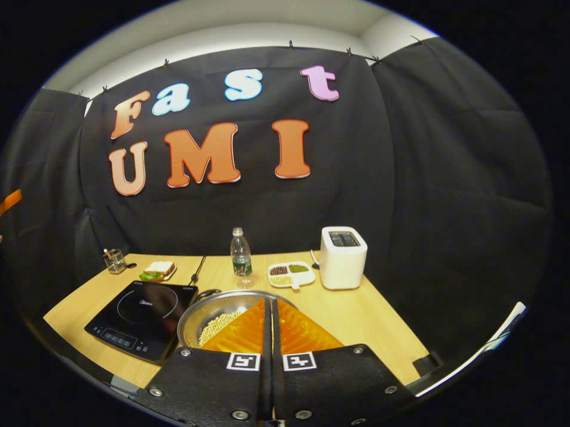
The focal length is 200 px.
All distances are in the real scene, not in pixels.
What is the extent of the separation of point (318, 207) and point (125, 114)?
3.803 feet

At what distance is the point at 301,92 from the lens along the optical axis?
2.390 ft

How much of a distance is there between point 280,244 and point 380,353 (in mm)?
673

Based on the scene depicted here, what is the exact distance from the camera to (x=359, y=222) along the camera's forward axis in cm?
87.5

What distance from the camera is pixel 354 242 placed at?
54.0 centimetres

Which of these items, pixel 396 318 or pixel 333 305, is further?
pixel 333 305

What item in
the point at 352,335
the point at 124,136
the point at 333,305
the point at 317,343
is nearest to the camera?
the point at 317,343

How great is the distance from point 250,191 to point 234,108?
1.383 ft

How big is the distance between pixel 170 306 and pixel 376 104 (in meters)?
1.216

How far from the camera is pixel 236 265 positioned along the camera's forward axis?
0.516 m

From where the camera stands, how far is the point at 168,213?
79.8 centimetres

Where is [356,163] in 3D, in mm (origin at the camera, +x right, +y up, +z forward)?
(324, 260, 819)

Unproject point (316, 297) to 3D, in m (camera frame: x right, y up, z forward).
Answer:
(0.093, -0.261, 0.495)

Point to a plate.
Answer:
(170, 274)

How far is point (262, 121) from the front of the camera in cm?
73.2

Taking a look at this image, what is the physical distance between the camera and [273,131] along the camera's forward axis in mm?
766

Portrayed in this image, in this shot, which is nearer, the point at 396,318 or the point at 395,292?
the point at 396,318

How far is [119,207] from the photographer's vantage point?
30.23 inches
